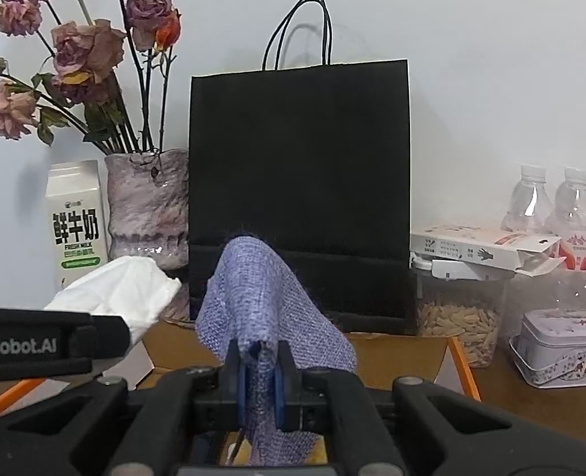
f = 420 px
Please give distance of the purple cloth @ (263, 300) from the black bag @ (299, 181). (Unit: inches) Roughly 12.6 in
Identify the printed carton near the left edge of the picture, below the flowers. It is a carton of fresh milk.
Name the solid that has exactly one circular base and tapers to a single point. A cone
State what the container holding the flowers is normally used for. Displaying flowers
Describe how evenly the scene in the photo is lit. The scene is lit fairly evenly by soft light, with no harsh glare.
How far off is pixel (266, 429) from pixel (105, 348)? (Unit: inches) Roughly 2.3 in
